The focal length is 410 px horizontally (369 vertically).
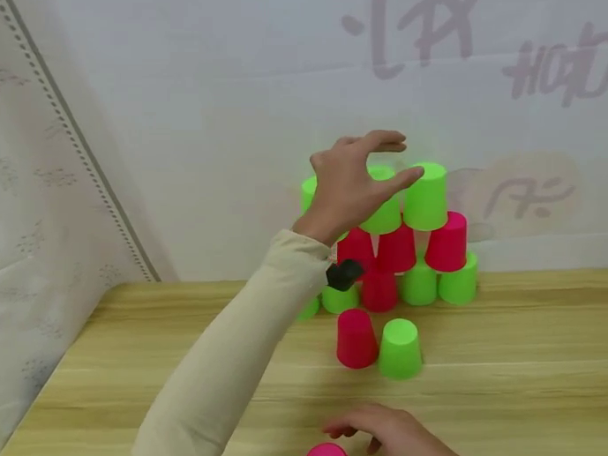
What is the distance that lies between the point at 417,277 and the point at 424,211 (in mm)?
133

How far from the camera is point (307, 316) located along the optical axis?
646mm

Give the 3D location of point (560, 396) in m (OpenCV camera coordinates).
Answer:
(0.332, 0.242, 0.494)

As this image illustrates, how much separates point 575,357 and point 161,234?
0.640m

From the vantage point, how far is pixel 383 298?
25.24 inches

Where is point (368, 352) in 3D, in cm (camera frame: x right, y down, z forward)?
(8.9, 18.9, 55.7)

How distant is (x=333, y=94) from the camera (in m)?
0.482

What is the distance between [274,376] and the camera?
0.559 metres

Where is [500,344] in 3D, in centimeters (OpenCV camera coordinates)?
(28.6, 18.9, 56.8)

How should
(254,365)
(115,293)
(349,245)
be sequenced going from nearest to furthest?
(254,365) → (349,245) → (115,293)

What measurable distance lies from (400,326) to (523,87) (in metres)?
0.361

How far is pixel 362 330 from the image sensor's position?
54.5cm

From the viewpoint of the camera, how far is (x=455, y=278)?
0.600 metres

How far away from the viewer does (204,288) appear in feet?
2.356

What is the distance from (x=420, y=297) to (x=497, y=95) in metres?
0.339

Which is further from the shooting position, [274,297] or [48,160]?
[48,160]

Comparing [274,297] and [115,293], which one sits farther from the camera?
[115,293]

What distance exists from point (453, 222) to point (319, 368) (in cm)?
29.0

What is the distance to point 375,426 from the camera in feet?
1.241

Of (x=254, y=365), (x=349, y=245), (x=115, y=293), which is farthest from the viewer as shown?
(x=115, y=293)

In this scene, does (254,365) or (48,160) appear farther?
(48,160)

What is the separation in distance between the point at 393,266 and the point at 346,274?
0.728 ft

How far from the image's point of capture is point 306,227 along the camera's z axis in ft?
1.260
